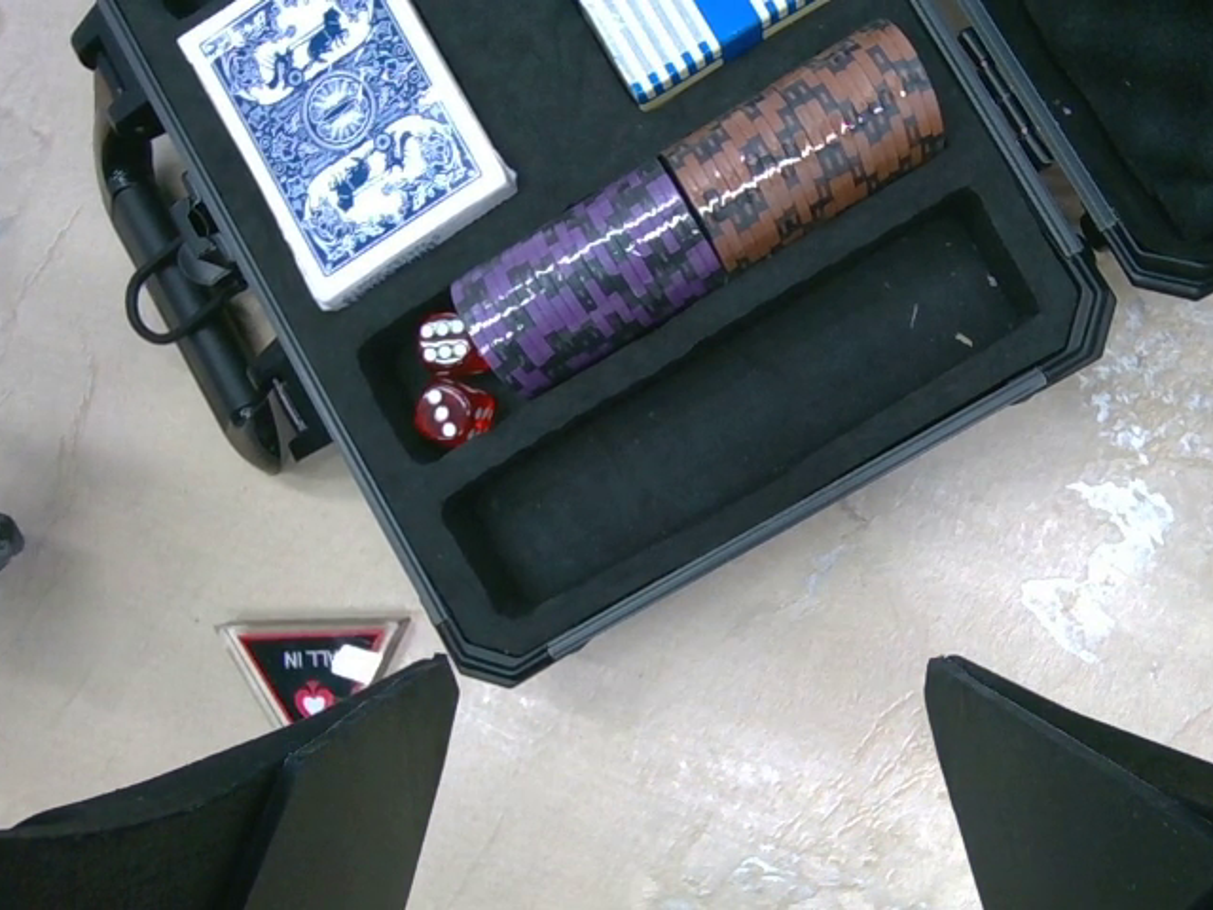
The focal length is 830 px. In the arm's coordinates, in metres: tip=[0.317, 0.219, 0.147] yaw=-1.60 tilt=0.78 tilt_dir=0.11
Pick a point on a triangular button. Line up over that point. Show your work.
Triangular button: pixel (306, 658)
Spot straight below the gripper: (746, 586)
Offset right in the picture ≈ -0.158 m
Offset up in the picture ≈ -0.026 m
Picture right, in the arm's axes = (cos(yaw), sin(yaw)) = (cos(-1.60), sin(-1.60)) = (-0.029, -1.000)
Picture up, in the arm's axes = (-sin(yaw), cos(yaw)) = (1.000, -0.029)
Move = offset right × picture right + offset up × picture up = -0.158 × (-0.029, -1.000) + (-0.026) × (1.000, -0.029) = (-0.021, 0.159) m
Target = tip + move = (0.317, 0.219) + (-0.021, 0.159) = (0.296, 0.378) m
Length of the move = √((-0.021)² + 0.159²) = 0.160 m
Lined up to begin with (within 0.02 m)? 0.160 ≥ 0.02, so no
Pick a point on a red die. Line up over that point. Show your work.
Red die: pixel (455, 408)
Spot straight below the gripper: (746, 586)
Offset right in the picture ≈ -0.082 m
Offset up in the picture ≈ 0.058 m
Picture right, in the arm's axes = (cos(yaw), sin(yaw)) = (cos(-1.60), sin(-1.60)) = (-0.029, -1.000)
Picture up, in the arm's axes = (-sin(yaw), cos(yaw)) = (1.000, -0.029)
Move = offset right × picture right + offset up × picture up = -0.082 × (-0.029, -1.000) + 0.058 × (1.000, -0.029) = (0.060, 0.080) m
Target = tip + move = (0.317, 0.219) + (0.060, 0.080) = (0.377, 0.299) m
Length of the move = √(0.060² + 0.080²) = 0.100 m
Lined up to begin with (within 0.02 m)? 0.100 ≥ 0.02, so no
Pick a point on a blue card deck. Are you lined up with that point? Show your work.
Blue card deck: pixel (378, 169)
Spot straight below the gripper: (746, 586)
Offset right in the picture ≈ -0.099 m
Offset up in the picture ≈ 0.124 m
Picture right, in the arm's axes = (cos(yaw), sin(yaw)) = (cos(-1.60), sin(-1.60)) = (-0.029, -1.000)
Picture up, in the arm's axes = (-sin(yaw), cos(yaw)) = (1.000, -0.029)
Move = offset right × picture right + offset up × picture up = -0.099 × (-0.029, -1.000) + 0.124 × (1.000, -0.029) = (0.127, 0.095) m
Target = tip + move = (0.317, 0.219) + (0.127, 0.095) = (0.444, 0.314) m
Length of the move = √(0.127² + 0.095²) = 0.159 m
Lined up (within 0.02 m)? 0.159 ≥ 0.02, so no
